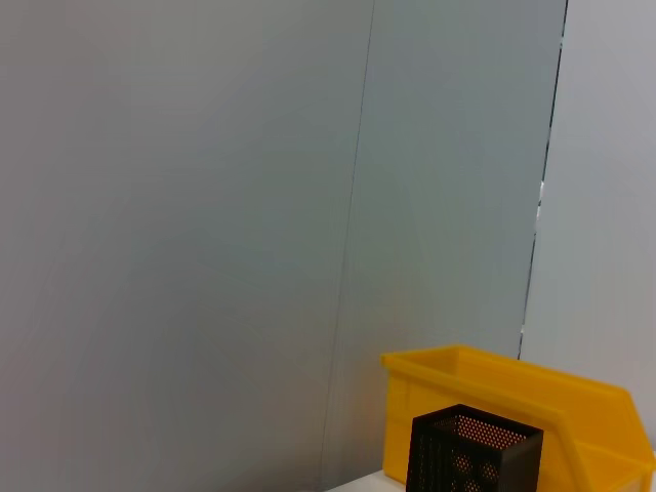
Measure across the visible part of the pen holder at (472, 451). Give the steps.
Actual span ≈ 9.5 cm
Opposite edges: (410, 447), (541, 447)
Span in the image = 541 - 410 = 131 px
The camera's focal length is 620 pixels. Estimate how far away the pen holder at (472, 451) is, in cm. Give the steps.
Depth = focal length · actual span / span in the image = 620 · 9.5 / 131 = 45.0 cm
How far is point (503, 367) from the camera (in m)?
0.658
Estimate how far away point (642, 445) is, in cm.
56.2
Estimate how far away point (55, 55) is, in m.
0.409
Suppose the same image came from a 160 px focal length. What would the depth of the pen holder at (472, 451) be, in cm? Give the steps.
Depth = focal length · actual span / span in the image = 160 · 9.5 / 131 = 11.6 cm
